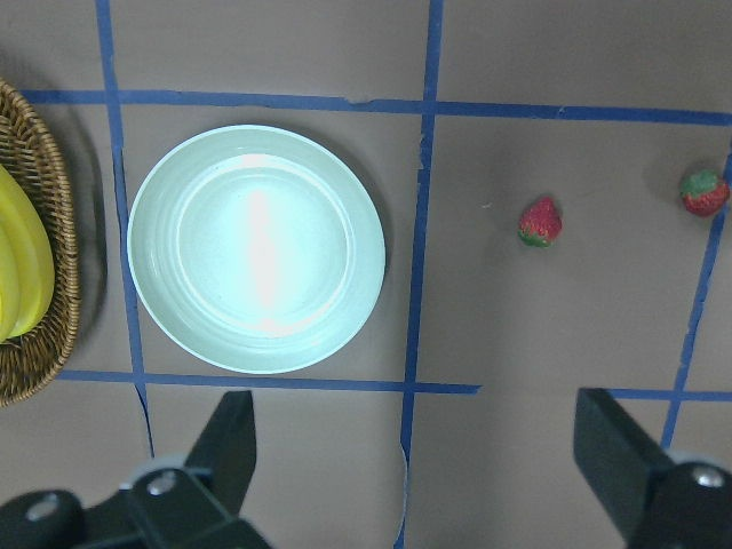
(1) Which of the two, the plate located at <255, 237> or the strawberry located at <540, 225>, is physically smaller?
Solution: the strawberry
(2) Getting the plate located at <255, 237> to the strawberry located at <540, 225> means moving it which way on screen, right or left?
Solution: right
